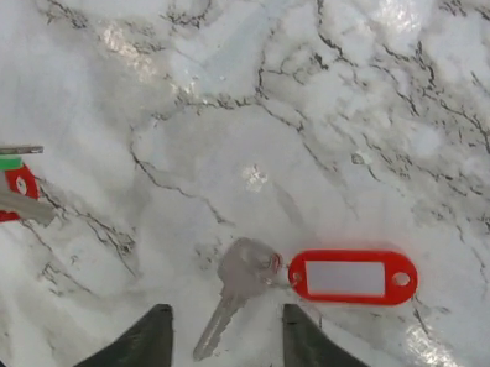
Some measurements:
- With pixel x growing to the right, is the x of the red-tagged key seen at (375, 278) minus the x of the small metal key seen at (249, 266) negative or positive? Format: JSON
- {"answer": "positive"}
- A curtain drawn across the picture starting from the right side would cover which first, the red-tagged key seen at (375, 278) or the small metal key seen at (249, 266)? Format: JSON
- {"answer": "the red-tagged key"}
